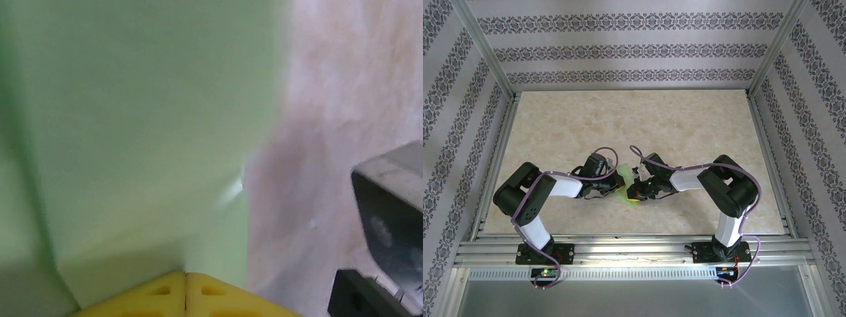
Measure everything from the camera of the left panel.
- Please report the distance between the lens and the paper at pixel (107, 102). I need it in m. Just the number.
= 0.063
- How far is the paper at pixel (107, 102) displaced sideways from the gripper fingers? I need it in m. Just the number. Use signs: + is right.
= -0.014
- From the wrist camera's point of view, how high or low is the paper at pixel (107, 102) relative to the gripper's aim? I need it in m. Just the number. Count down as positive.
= -0.053
